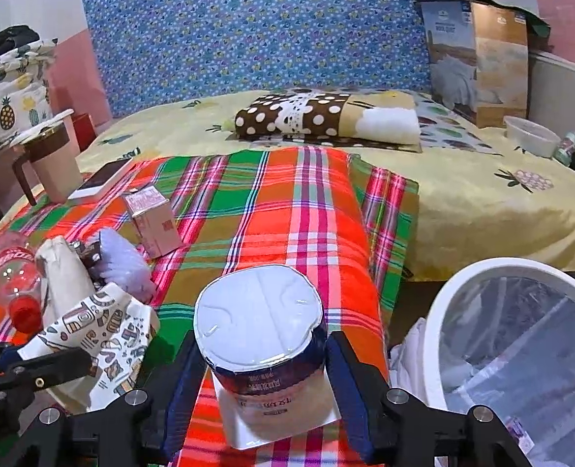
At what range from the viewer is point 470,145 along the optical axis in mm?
734

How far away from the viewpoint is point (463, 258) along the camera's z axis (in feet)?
1.760

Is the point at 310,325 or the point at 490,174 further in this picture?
the point at 490,174

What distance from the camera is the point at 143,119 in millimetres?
1165

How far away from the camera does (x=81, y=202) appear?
0.387 meters

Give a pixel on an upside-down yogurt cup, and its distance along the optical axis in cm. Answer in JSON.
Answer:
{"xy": [265, 332], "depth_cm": 9.6}

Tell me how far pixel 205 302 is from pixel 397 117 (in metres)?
0.692

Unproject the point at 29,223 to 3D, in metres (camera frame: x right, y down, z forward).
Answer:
(-0.417, -0.029, 0.363)

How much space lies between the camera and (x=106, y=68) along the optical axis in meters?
1.197

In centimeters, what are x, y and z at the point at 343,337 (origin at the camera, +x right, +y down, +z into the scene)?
(2.1, 3.8, 10.7)

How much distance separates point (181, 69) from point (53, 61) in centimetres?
62.8

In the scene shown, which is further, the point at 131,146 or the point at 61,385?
the point at 131,146

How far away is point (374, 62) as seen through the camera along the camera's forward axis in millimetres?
1198

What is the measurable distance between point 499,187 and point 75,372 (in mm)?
715

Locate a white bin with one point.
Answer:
(530, 381)

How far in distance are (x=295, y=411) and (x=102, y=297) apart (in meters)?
0.132

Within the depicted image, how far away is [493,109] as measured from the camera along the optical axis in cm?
88.3

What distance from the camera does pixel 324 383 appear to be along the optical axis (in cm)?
11.9

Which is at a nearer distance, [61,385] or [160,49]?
[61,385]
